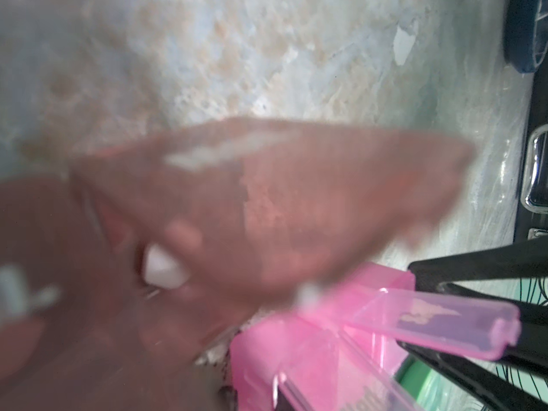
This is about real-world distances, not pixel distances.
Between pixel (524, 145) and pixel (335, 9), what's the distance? Roughly 36.2cm.
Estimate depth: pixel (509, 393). Roughly 10.4cm.
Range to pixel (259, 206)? Roughly 9.1cm.
